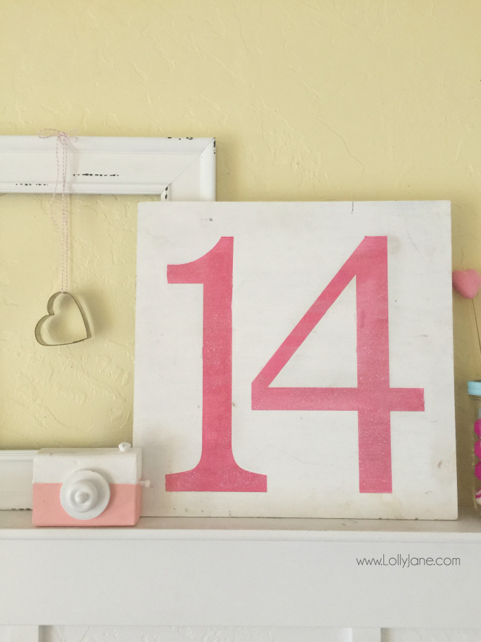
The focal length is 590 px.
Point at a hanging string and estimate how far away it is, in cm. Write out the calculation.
Position in the image: (65, 204)
Endpoints: (58, 129), (65, 290)
Size in the image = sqrt((65 - 58)^2 + (290 - 129)^2) = 161 px
Actual size: about 16.5 cm
Distance from the camera = focal length * actual size / size in the image = 590 * 16.5 / 161 = 60.5 cm
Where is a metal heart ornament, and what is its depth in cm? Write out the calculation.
Position in the image: (62, 322)
Endpoints: (48, 345), (75, 300)
Size in the image = sqrt((75 - 48)^2 + (345 - 300)^2) = 52 px
Actual size: about 5.4 cm
Distance from the camera = focal length * actual size / size in the image = 590 * 5.4 / 52 = 61.3 cm
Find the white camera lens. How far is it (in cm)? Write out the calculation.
Position in the image: (84, 495)
Endpoints: (64, 510), (104, 478)
Size in the image = sqrt((104 - 64)^2 + (510 - 478)^2) = 51 px
Actual size: about 4.7 cm
Distance from the camera = focal length * actual size / size in the image = 590 * 4.7 / 51 = 54.4 cm
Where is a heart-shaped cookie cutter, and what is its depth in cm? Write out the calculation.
Position in the image: (53, 314)
Endpoints: (39, 343), (77, 301)
Size in the image = sqrt((77 - 39)^2 + (343 - 301)^2) = 57 px
Actual size: about 5.7 cm
Distance from the camera = focal length * actual size / size in the image = 590 * 5.7 / 57 = 59.0 cm
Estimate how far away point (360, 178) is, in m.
0.608
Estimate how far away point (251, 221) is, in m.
0.585
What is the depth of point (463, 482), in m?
0.599
